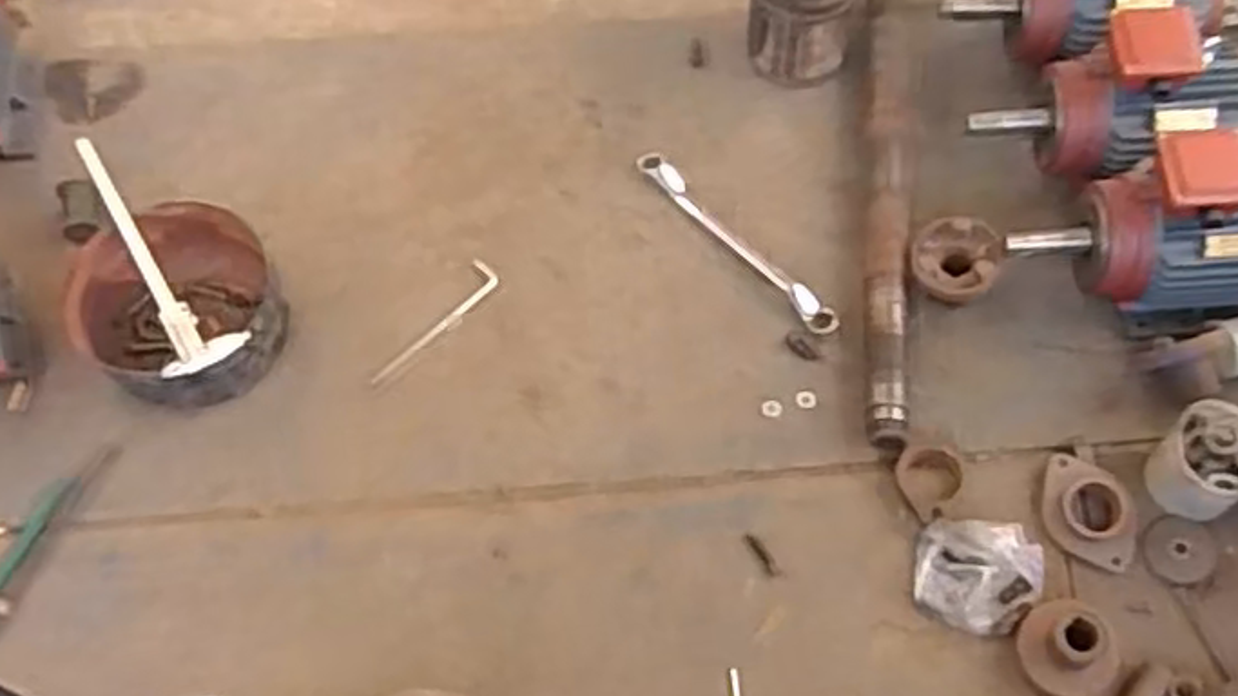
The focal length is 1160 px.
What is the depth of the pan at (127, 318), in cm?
146.9
